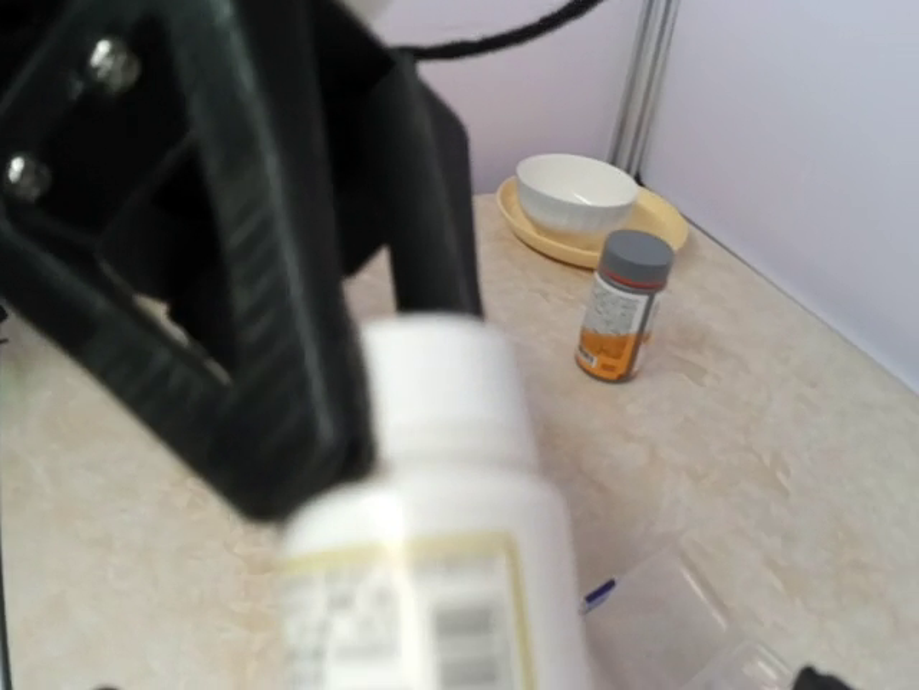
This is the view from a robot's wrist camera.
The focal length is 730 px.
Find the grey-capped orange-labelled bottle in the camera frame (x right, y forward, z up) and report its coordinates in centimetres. (12.3, 50.2, 4.6)
